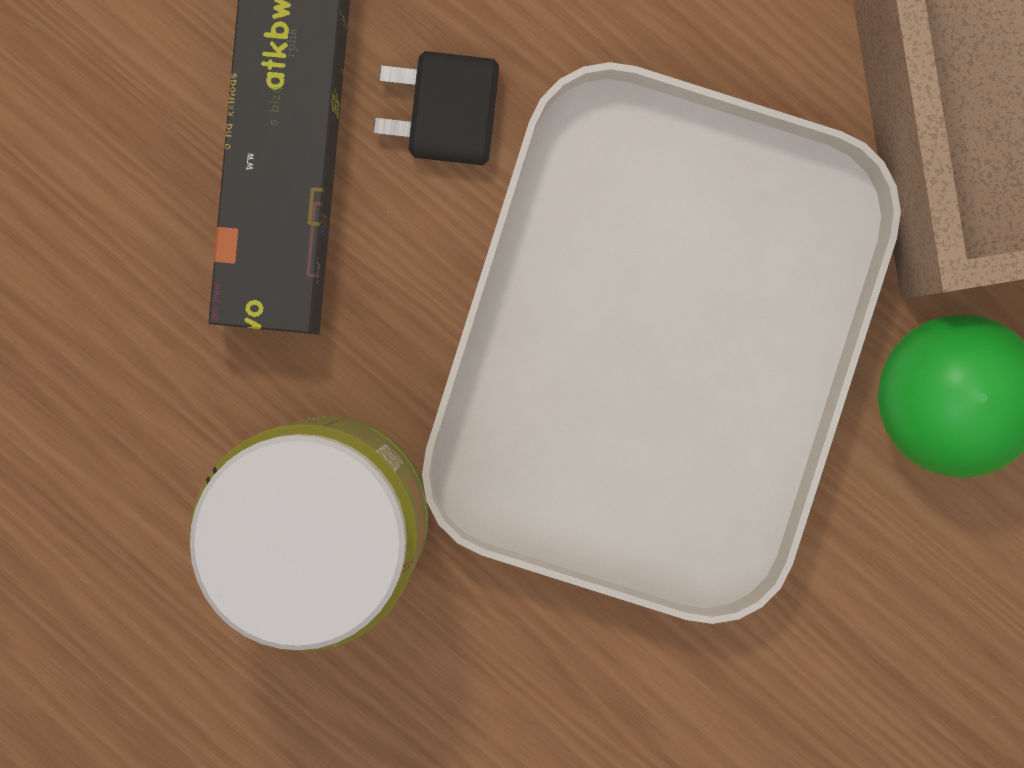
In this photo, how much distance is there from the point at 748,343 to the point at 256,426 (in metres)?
0.212

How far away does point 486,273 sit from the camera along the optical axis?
2.402 ft

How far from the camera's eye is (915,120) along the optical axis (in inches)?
26.97

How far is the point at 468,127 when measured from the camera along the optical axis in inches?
29.16

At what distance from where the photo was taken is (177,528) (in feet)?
2.500

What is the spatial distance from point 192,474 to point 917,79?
34.0 centimetres

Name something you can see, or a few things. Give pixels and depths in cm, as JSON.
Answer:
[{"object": "plug", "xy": [446, 107], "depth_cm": 74.1}, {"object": "ball", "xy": [956, 396], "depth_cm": 69.6}]

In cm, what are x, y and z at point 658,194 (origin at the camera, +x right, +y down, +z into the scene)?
(6.2, -8.0, 75.7)

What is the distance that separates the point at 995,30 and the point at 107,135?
379 mm

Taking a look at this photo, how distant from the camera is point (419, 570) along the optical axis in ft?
2.501

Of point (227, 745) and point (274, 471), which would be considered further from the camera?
point (227, 745)

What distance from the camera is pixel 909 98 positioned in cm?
68.9

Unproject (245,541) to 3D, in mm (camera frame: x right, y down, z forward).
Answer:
(-96, 57, 641)

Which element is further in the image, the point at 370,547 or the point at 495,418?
the point at 495,418

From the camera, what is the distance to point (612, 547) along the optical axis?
0.759m

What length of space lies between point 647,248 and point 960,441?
0.505ft

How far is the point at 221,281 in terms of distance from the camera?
72.4 centimetres
